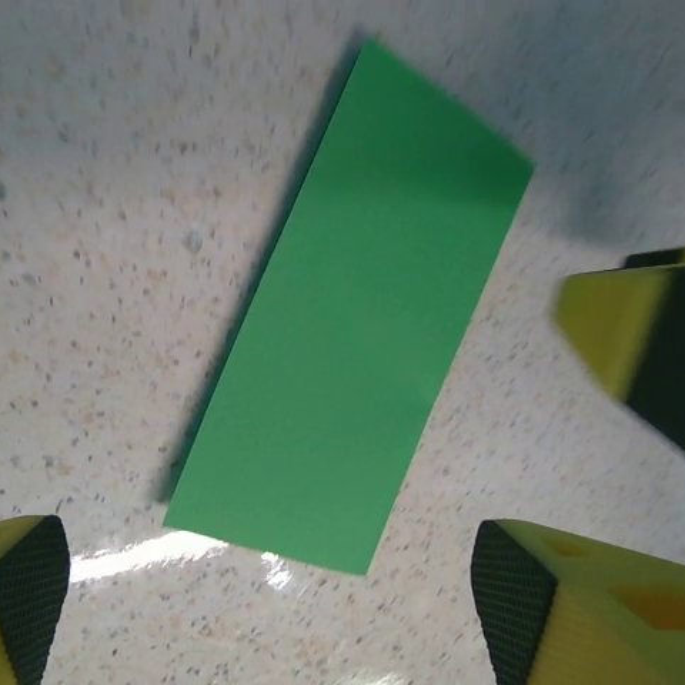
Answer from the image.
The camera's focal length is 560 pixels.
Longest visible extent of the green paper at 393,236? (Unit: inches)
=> Roughly 8.1 in.
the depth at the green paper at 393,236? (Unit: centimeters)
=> Roughly 23.4 cm from the viewpoint.
